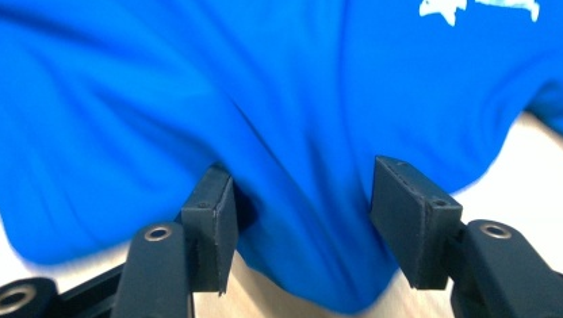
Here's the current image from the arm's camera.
Q: The spot at pixel (x=351, y=186) closer than 20 cm to the lens? Yes or no?
A: Yes
Q: Based on this photo, what's the distance between the spot at pixel (x=432, y=131) and the spot at pixel (x=136, y=177), in cm? Number only.
A: 10.8
Q: depth from camera for the spot at pixel (x=432, y=131)
Report lengths in cm. Number only.
A: 10.6
Q: From the camera, how far is the spot at pixel (x=436, y=62), in cm? Number only.
A: 11.4
Q: How far back from the lens is the spot at pixel (x=54, y=234), in cm? Number only.
A: 9.9
Q: Camera-to-spot at pixel (x=136, y=177) range, in cm? Number only.
A: 10.5
